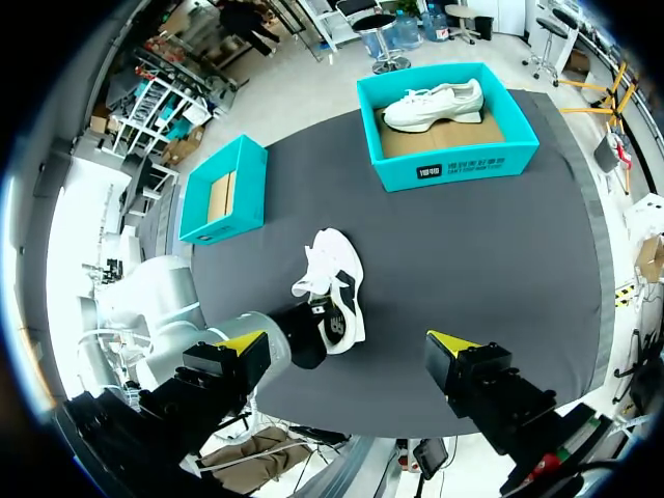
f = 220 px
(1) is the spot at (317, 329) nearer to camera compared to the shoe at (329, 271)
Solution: Yes
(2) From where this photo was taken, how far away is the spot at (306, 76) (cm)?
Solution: Around 185.8 centimetres
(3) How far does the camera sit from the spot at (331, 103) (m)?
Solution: Around 1.636 metres
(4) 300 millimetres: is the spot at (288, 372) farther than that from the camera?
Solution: Yes
